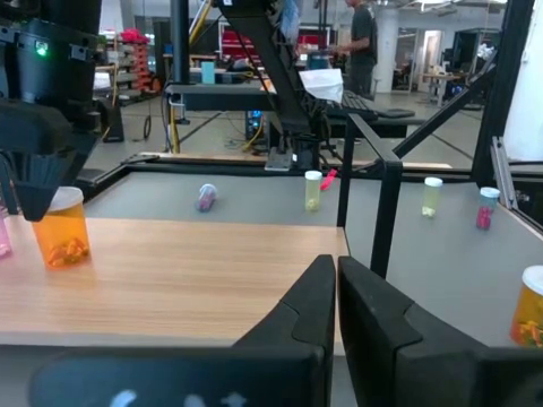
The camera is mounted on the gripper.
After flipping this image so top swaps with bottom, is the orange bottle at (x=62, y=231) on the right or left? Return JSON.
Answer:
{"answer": "left"}
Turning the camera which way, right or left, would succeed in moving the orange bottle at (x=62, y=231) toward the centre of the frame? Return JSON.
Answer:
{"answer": "left"}
